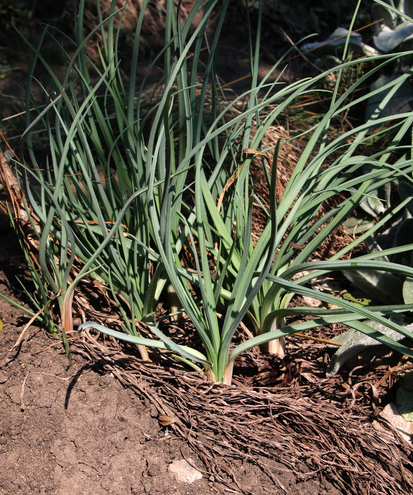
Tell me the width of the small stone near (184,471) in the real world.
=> 0.8 inches
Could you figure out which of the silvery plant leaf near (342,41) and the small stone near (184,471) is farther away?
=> The silvery plant leaf
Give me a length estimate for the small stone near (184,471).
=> 1.1 inches
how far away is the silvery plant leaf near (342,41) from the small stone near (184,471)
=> 22.0 inches
